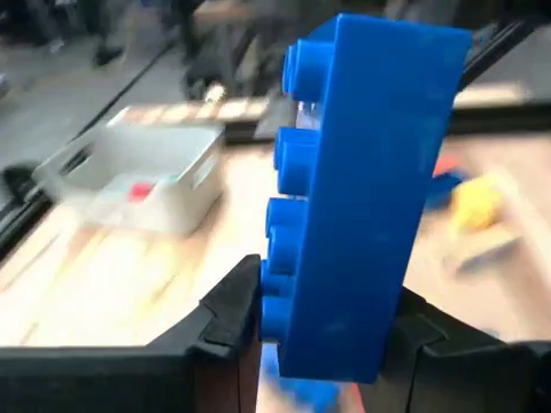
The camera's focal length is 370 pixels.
**Question:** Quick one: pixel 77,87 or pixel 493,202, which is farther out from the camera?
**Answer:** pixel 77,87

**Question:** What is the depth value of pixel 194,216?
**Answer:** 431 mm

**Question:** Not the pixel distance, the real one: how far is pixel 420,271 from pixel 497,191?
**Answer:** 170 mm

**Question:** Find the depth of pixel 451,246.
**Answer:** 369 mm

**Question:** Let me know the depth of pixel 462,233.
**Answer:** 399 mm

**Question:** From pixel 462,233, how far is pixel 77,87?
**Answer:** 4085 mm

